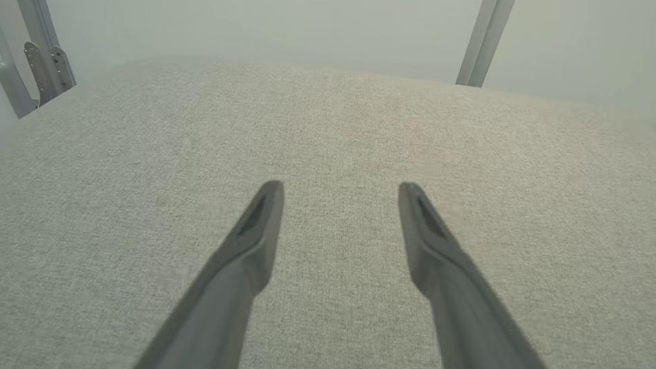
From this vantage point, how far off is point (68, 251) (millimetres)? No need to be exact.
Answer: around 205 mm
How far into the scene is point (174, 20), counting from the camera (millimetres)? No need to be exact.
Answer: around 744 mm
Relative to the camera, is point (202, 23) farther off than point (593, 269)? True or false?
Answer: true
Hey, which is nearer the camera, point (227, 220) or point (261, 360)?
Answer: point (261, 360)
